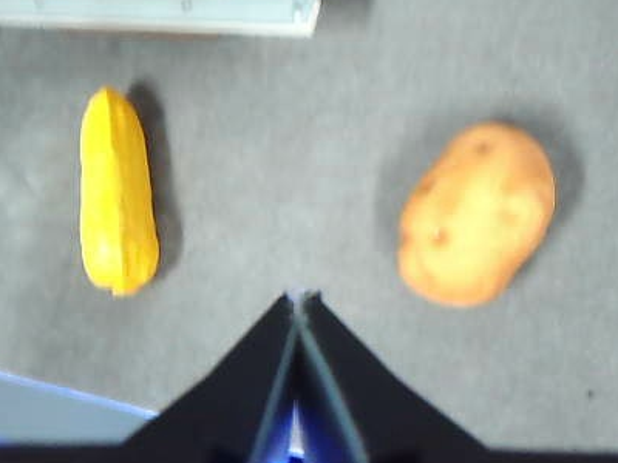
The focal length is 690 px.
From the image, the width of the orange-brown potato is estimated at 6.1 cm.
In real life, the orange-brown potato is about 9.3 cm long.
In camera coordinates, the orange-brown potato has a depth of 32.0 cm.
